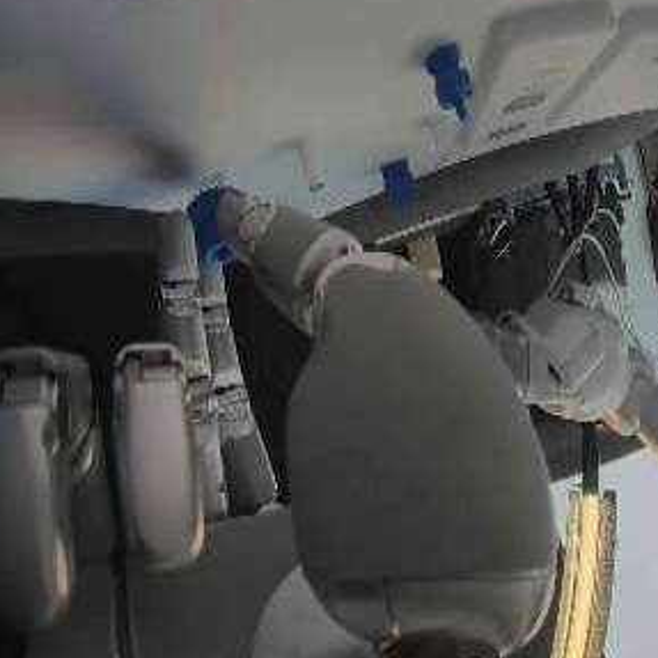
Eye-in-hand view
viewer distance to the surface at (152,189) ... 12.2 cm
depth reading for the surface at (177,177) ... 12.3 cm
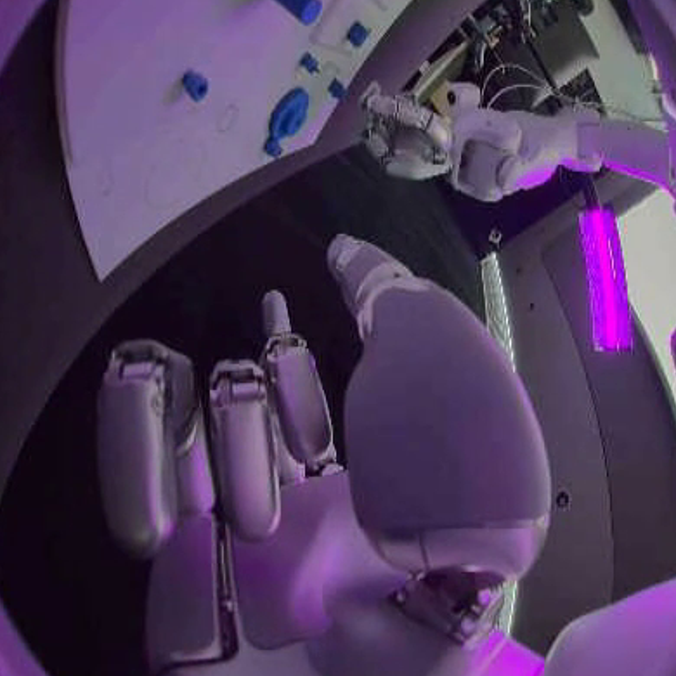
viewer distance to the surface at (162,182) ... 15.5 cm
depth reading for the surface at (144,226) ... 16.8 cm
